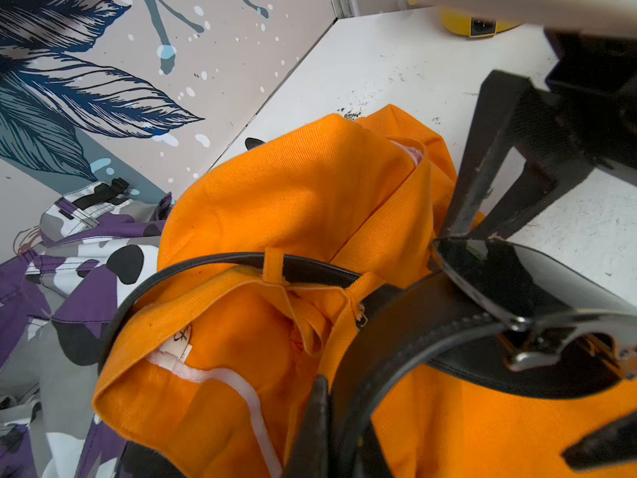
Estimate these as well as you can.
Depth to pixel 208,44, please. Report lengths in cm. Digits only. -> 47.7
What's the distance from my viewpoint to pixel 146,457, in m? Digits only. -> 0.191
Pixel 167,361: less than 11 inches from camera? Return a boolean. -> True
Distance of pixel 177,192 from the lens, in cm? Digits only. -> 50.8
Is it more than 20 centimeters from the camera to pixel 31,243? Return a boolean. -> True
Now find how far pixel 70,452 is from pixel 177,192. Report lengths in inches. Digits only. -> 14.6
